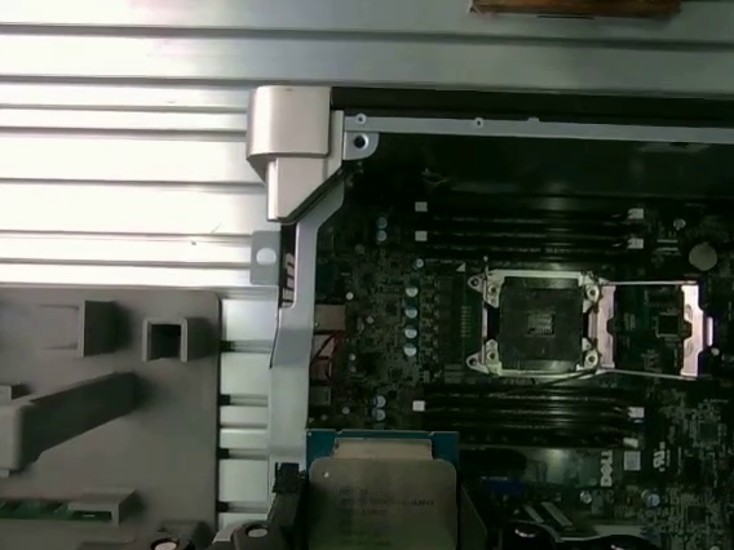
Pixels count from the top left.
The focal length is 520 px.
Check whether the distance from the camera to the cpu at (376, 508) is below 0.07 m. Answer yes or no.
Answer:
No.
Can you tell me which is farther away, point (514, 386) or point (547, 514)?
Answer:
Point (514, 386).
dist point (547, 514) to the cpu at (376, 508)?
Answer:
0.212 m.
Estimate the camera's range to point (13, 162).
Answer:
0.383 m.
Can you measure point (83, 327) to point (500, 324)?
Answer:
0.283 m.
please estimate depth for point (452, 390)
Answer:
0.357 m.
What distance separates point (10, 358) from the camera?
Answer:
0.366 m.
